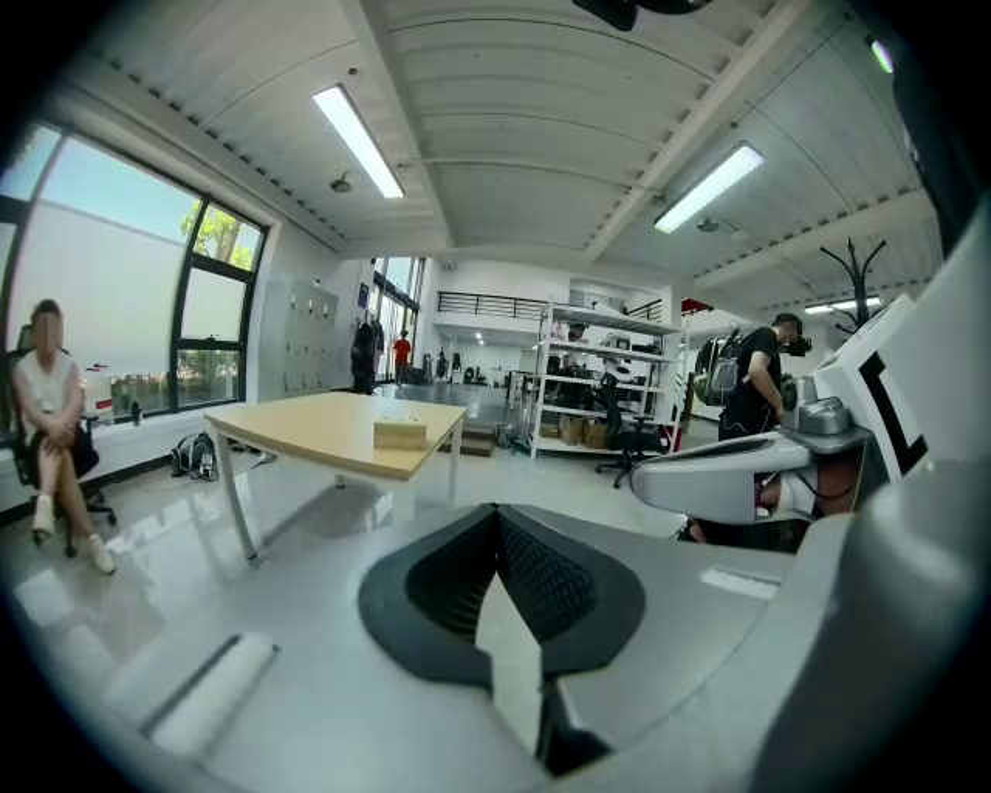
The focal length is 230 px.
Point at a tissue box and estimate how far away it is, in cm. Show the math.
Pixel: (400, 434)
Opposite edges: (373, 433), (426, 433)
Span in pixels = 426 - 373 = 53 px
Actual span: about 15.8 cm
Distance = focal length * actual span / span in pixels = 230 * 15.8 / 53 = 68.6 cm
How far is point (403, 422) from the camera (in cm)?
66.9
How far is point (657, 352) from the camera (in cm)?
276.7
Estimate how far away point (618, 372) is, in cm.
278.0
